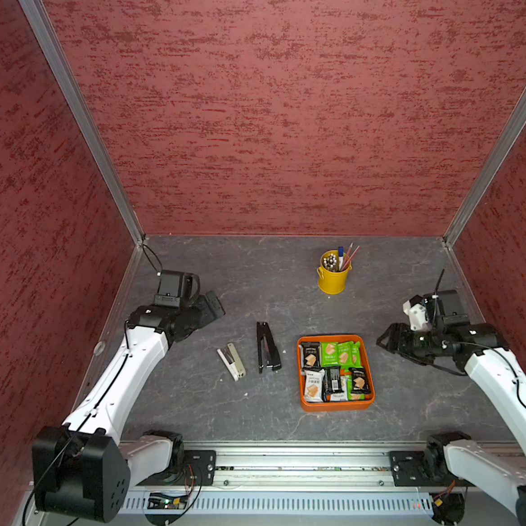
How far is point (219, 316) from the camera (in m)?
0.756
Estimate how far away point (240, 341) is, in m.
0.963
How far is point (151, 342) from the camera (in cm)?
52.6
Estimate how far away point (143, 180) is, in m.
1.083
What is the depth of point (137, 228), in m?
1.221
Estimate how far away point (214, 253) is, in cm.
118.5
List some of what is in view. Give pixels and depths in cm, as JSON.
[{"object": "beige small stapler", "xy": [234, 365], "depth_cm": 88.9}, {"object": "pens in bucket", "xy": [339, 261], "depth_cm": 104.0}, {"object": "black stapler", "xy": [268, 357], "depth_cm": 90.8}]
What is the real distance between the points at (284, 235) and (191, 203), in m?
0.368
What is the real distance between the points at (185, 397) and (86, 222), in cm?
57.0
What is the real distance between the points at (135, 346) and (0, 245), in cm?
39.6
